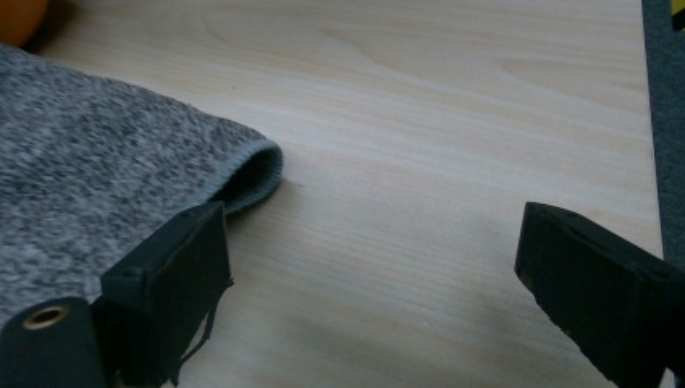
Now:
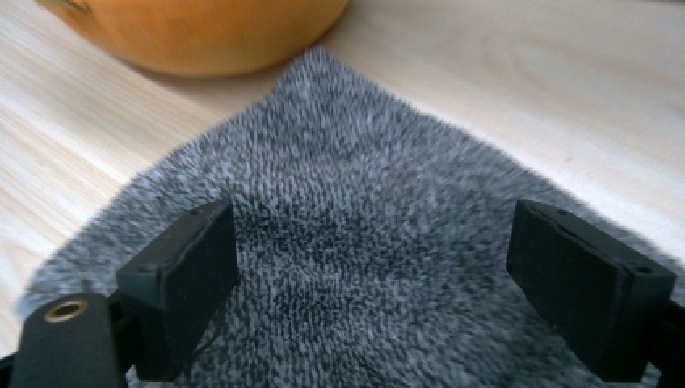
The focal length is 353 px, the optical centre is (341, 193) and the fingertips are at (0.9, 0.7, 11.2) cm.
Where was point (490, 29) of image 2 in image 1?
[189, 7]
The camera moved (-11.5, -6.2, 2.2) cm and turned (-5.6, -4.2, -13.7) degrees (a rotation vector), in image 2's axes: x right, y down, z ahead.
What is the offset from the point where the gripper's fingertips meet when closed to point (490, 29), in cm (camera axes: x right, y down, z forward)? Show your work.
Same point in image 1: (189, 7)
Lens distortion: small
Corrected for the turn = (189, 7) rotated by (5.6, 4.2, 13.7) degrees = (264, -64)
Disparity in x = 264 − 490 = -226 px
Pixels from centre = 264 − 341 = -77 px
Depth = (focal length × move right − pixels from centre × move ahead) / disparity = (353 × (-11.5) − (-77) × 2.2) / (-226) = (-4059.5 − (-169.4)) / (-226) = -3890.1 / (-226) = 17.2 cm
Right of the camera = (x − centre x) × depth / focal length = (490 − 341) × 17.2 / 353 = 7.3 cm
Down from the camera = (y − centre y) × depth / focal length = (29 − 193) × 17.2 / 353 = -8.0 cm
From the fingertips = (right, down, depth) − fingertips = (7.3, -8.0, 17.2) − (0.9, 0.7, 11.2) = (6.4, -8.7, 6.0) cm
Between the fingers? no
